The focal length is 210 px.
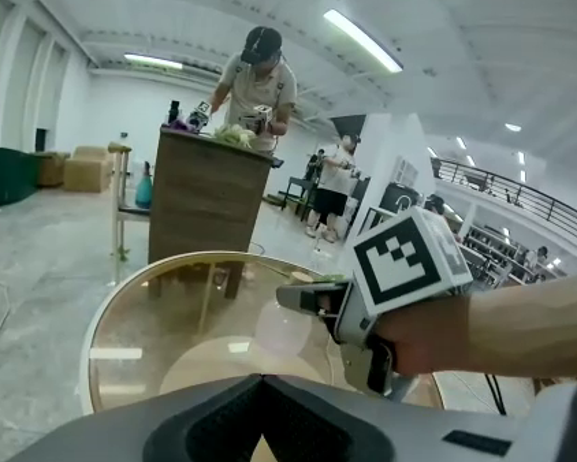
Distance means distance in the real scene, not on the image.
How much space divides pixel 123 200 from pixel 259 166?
0.691m

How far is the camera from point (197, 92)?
4183 mm

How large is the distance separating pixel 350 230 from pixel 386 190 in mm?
944

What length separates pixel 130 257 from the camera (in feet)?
3.513

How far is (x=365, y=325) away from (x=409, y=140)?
4952 mm

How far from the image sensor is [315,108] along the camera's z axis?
4.684m

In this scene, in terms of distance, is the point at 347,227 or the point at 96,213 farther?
the point at 347,227

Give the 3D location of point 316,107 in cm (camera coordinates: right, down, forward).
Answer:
(67.7, -282.7, 455.6)

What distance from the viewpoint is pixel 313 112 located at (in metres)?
5.029

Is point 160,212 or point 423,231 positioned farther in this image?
point 160,212

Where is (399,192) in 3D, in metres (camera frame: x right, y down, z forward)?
(1.872, -0.697, 3.394)

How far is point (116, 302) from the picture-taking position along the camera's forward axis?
0.759 feet

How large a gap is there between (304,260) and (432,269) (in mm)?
1933

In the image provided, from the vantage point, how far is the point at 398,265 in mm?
139

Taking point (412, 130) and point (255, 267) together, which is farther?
point (412, 130)

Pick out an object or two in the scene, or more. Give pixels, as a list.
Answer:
- table (127,335)

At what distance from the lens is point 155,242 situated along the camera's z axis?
731 millimetres

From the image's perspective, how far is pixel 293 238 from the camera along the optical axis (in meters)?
2.745
